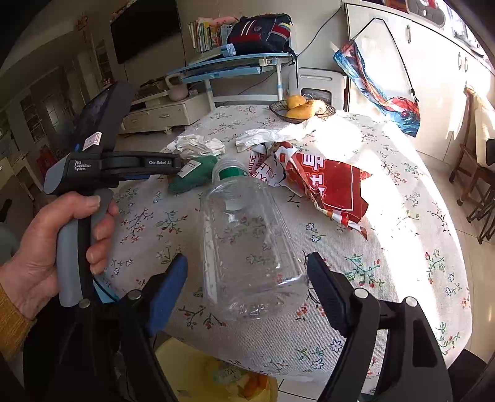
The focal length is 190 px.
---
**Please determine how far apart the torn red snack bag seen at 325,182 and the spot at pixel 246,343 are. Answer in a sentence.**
From the torn red snack bag seen at 325,182 to the spot at pixel 246,343 it is 154 mm.

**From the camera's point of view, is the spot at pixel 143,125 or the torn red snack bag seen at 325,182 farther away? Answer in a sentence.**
Of the torn red snack bag seen at 325,182 and the spot at pixel 143,125, the one farther from the camera is the spot at pixel 143,125.

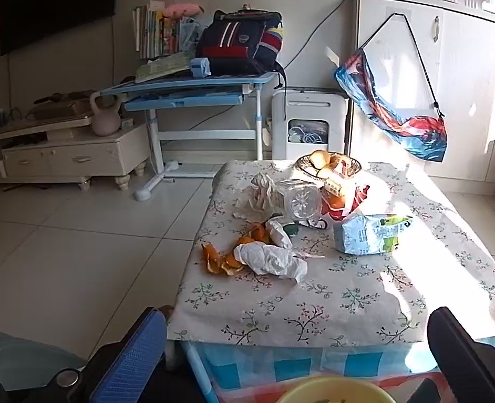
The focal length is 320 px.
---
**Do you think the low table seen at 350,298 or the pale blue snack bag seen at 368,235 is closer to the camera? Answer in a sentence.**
Measured from the camera, the closer of the low table seen at 350,298 and the pale blue snack bag seen at 368,235 is the low table.

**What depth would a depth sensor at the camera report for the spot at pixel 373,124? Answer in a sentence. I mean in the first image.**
Relative to the camera, the spot at pixel 373,124 sits at a depth of 332 mm.

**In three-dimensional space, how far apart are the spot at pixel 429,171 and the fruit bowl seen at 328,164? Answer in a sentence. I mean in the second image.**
The straight-line distance between the spot at pixel 429,171 and the fruit bowl seen at 328,164 is 1042 mm.

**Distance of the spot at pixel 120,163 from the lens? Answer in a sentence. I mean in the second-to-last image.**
Looking through the camera, the spot at pixel 120,163 is about 128 mm away.

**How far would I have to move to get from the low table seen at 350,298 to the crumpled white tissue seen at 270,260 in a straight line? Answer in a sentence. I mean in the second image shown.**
As the crow flies, the low table seen at 350,298 to the crumpled white tissue seen at 270,260 is 119 mm.

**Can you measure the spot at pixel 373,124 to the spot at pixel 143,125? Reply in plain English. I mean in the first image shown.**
Straight-line distance, the spot at pixel 373,124 to the spot at pixel 143,125: 2016 mm.

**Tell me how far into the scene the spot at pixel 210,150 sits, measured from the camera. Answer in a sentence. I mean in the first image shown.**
The z-distance from the camera to the spot at pixel 210,150 is 264 mm.

